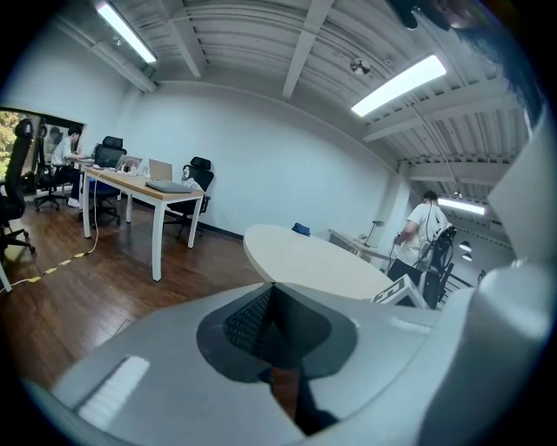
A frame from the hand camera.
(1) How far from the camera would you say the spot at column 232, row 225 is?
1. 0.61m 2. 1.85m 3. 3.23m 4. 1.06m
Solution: 2
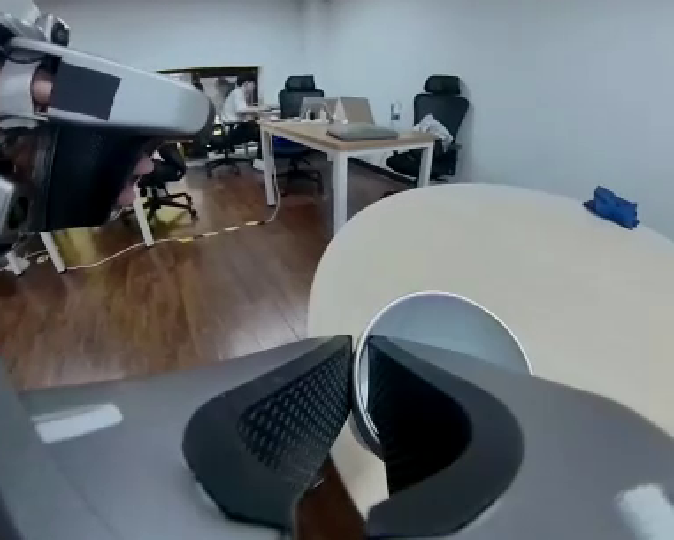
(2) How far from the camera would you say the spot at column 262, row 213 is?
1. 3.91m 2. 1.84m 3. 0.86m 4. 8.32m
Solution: 2
